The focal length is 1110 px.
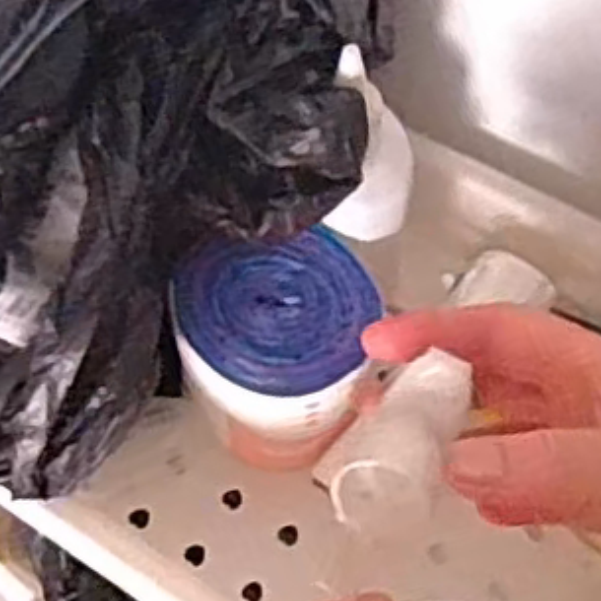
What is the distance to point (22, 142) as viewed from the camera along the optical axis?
0.403 metres

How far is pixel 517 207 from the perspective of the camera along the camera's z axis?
495 millimetres

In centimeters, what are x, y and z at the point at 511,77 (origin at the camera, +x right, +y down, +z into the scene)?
(9.1, -9.6, 47.4)

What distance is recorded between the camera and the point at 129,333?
40.2 cm

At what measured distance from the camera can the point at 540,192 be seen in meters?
0.505

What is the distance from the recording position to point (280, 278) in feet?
1.476

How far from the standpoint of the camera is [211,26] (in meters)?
0.416

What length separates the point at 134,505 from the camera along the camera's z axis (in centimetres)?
48.6

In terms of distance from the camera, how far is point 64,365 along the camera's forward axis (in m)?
0.379

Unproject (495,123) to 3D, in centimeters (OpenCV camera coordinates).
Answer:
(8.8, -8.0, 49.9)

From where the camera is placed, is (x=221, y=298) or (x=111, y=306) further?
(x=221, y=298)

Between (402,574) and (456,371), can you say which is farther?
(402,574)

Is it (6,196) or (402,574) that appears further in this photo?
(402,574)

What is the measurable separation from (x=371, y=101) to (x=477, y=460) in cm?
15.9

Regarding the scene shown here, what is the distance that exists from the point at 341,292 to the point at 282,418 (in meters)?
0.056

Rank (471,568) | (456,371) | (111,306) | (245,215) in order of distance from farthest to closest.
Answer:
1. (471,568)
2. (245,215)
3. (111,306)
4. (456,371)

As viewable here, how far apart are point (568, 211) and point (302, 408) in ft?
0.502

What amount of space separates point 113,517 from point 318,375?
11.8cm

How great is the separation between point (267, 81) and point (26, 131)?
0.300ft

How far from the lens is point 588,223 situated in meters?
0.491

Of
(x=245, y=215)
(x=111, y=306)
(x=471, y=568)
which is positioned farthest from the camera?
(x=471, y=568)

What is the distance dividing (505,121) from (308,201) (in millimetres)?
120

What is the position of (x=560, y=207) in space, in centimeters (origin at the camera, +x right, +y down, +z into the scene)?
(11.5, -4.1, 49.5)
